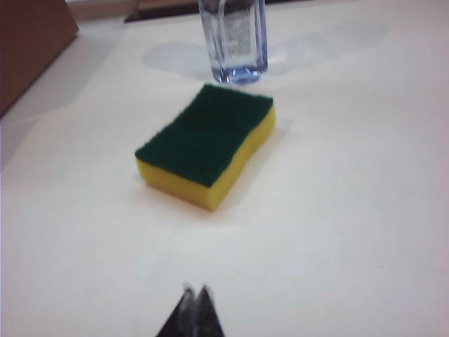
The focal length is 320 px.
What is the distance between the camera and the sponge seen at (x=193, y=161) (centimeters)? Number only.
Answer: 22.7
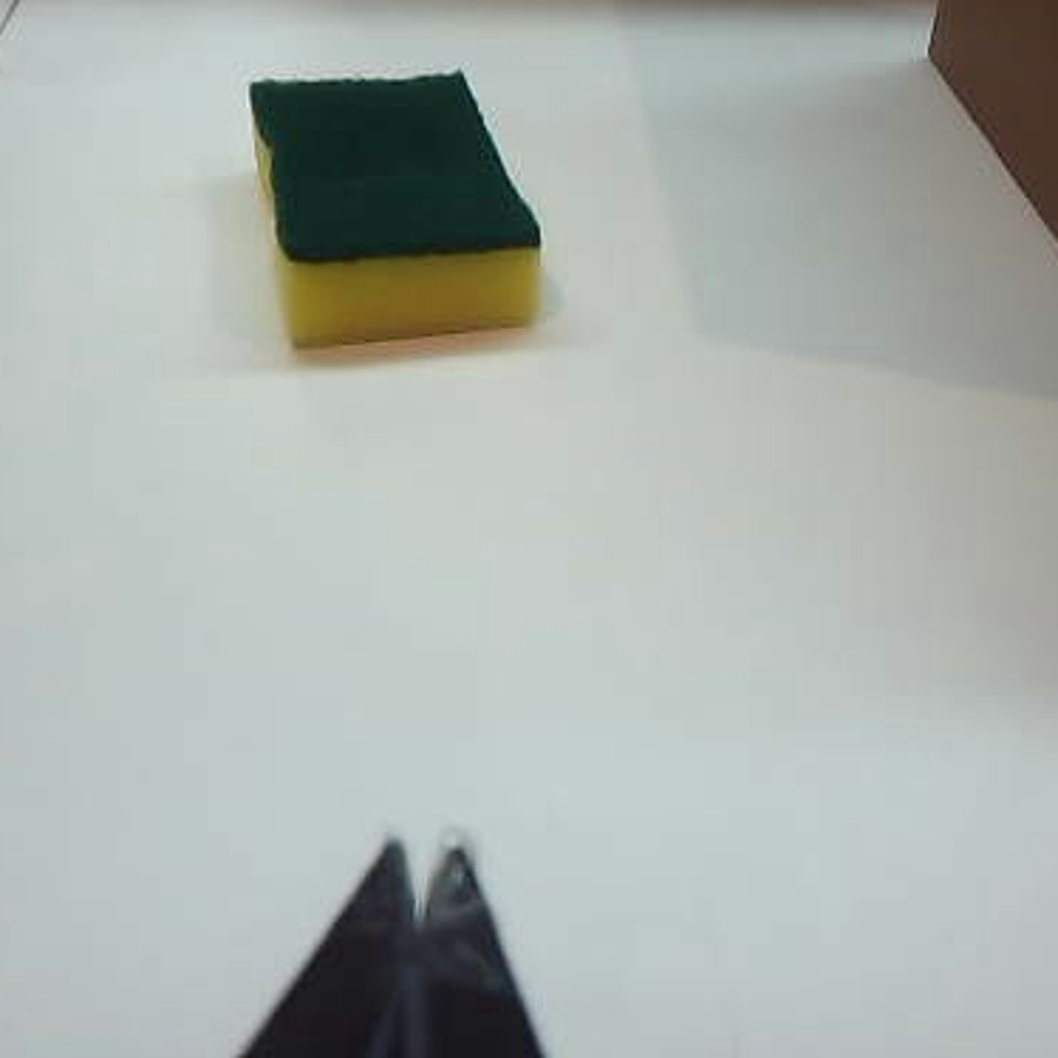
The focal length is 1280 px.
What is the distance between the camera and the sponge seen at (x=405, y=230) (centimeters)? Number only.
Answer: 34.4
